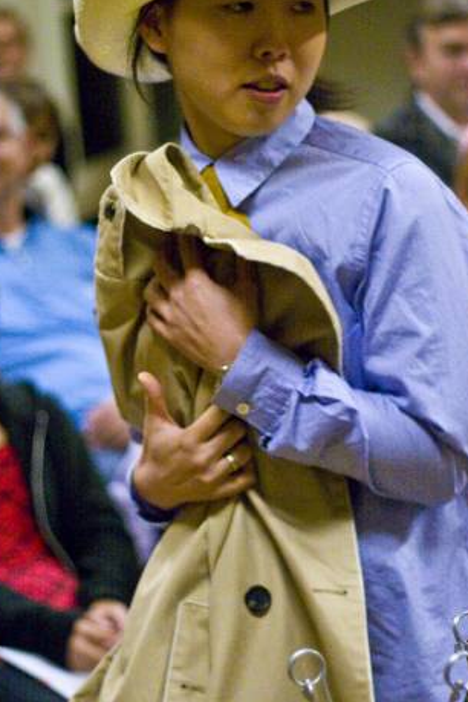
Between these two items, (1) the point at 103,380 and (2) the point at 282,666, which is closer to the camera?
(2) the point at 282,666

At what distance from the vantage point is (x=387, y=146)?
2795 mm

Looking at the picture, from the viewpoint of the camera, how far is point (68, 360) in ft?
21.9

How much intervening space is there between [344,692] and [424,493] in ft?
0.56

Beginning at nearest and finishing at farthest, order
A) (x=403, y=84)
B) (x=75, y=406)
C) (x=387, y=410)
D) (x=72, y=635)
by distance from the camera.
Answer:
(x=387, y=410), (x=72, y=635), (x=75, y=406), (x=403, y=84)

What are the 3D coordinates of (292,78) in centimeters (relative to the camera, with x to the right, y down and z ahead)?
(5, -23, 277)

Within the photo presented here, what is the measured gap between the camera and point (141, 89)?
124 inches

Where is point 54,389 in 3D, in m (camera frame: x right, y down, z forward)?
(-0.35, 0.07, 6.52)

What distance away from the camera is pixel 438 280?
267 cm

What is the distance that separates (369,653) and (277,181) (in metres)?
0.42

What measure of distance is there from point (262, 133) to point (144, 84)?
0.50m

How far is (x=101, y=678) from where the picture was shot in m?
2.98

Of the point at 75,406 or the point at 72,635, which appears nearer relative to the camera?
the point at 72,635

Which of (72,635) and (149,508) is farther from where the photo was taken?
(72,635)

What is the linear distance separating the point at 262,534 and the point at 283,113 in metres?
0.35

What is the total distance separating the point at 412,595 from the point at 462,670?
0.08 m

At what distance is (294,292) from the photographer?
8.97 feet

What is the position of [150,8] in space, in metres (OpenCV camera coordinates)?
(-0.07, -0.30, 2.94)

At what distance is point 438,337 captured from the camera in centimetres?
267

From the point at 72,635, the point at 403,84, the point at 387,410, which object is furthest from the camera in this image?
the point at 403,84

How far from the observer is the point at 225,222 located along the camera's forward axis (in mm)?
2755

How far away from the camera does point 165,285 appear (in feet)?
9.39

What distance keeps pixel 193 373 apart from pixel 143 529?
105 inches
